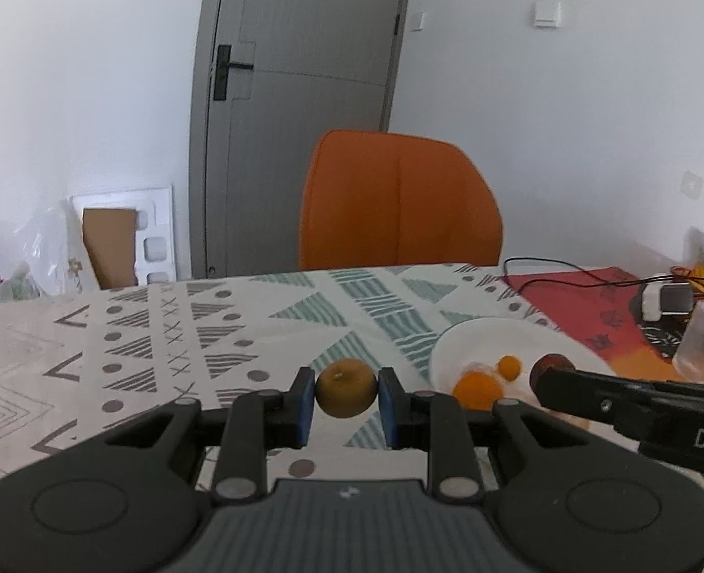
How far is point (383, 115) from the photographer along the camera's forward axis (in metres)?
1.645

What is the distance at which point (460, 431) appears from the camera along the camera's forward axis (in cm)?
8.1

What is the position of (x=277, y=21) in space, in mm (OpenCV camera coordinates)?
(-299, -1068, 1241)

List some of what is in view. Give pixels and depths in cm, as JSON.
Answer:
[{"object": "brownish-green round fruit", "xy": [345, 388], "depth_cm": 13.1}]

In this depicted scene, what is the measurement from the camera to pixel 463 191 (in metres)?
0.805

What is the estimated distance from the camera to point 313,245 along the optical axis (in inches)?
25.17

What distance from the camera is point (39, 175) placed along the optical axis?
1.113 m

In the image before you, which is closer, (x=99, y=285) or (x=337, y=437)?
(x=337, y=437)

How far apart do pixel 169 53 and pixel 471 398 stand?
153.6 centimetres

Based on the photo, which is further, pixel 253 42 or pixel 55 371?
pixel 253 42

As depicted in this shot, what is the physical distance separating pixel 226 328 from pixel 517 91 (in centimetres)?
109.1

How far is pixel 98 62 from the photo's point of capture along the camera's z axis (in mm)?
1030

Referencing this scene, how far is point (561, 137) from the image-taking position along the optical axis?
0.870m

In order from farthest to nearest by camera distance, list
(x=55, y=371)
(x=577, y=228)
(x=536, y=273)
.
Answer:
(x=577, y=228) > (x=536, y=273) > (x=55, y=371)

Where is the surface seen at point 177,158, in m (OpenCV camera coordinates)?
(-0.708, -0.519, 1.370)

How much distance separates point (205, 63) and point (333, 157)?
99.1 cm

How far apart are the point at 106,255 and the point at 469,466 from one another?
5.455ft

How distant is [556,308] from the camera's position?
0.507 metres
